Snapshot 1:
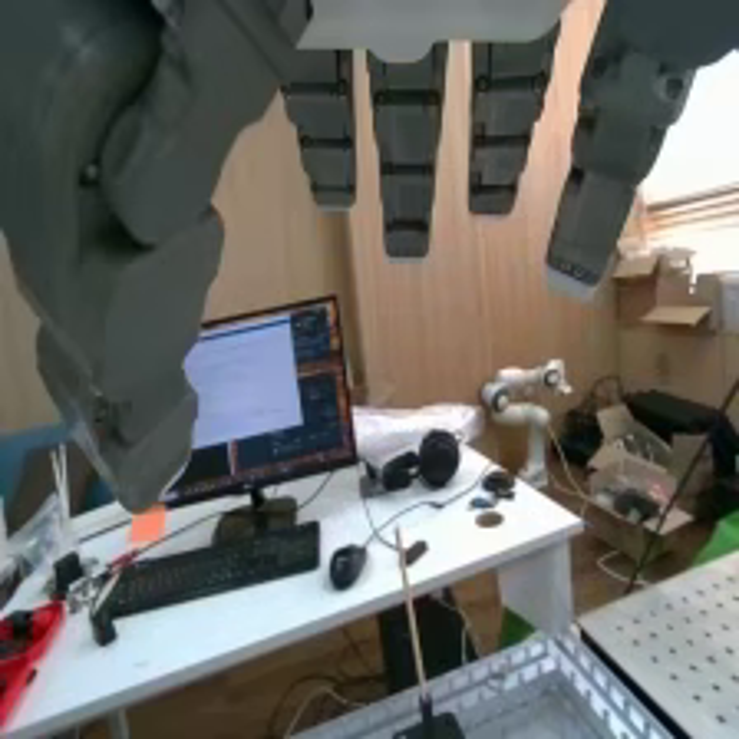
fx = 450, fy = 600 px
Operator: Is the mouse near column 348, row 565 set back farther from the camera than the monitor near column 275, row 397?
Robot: nope
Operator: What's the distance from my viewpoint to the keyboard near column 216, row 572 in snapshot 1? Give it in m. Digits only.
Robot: 0.918
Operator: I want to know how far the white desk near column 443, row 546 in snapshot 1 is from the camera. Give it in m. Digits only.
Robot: 0.892
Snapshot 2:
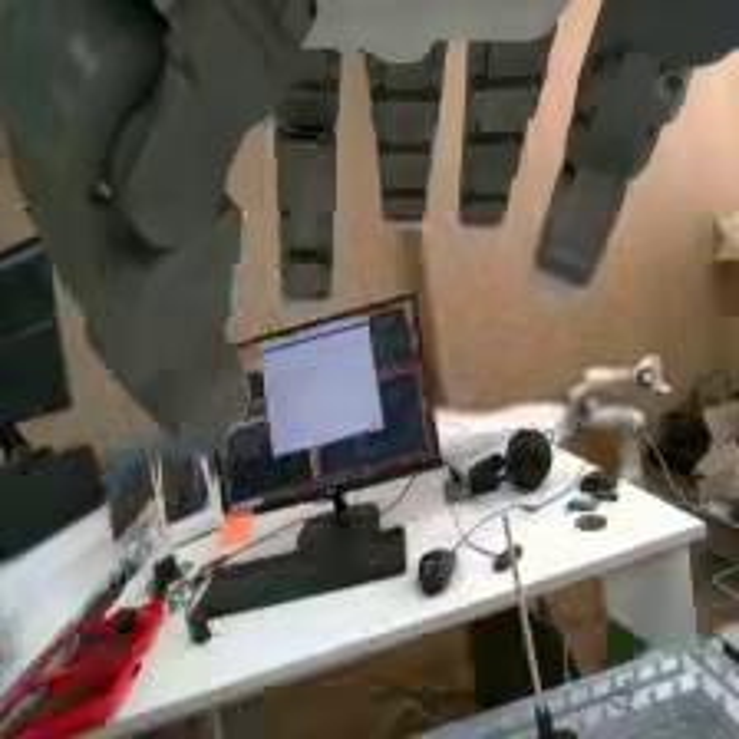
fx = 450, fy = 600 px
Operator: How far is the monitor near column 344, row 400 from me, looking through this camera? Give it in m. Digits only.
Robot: 1.086
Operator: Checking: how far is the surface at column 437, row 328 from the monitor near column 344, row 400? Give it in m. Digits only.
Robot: 1.545
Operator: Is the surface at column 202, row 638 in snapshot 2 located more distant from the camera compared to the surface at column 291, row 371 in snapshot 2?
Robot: nope
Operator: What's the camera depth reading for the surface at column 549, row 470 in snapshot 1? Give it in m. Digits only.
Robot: 3.050
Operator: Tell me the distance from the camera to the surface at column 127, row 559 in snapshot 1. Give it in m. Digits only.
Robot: 1.060
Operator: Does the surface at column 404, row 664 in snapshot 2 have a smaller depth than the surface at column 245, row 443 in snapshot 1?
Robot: nope
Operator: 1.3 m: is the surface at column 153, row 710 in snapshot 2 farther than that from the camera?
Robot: nope
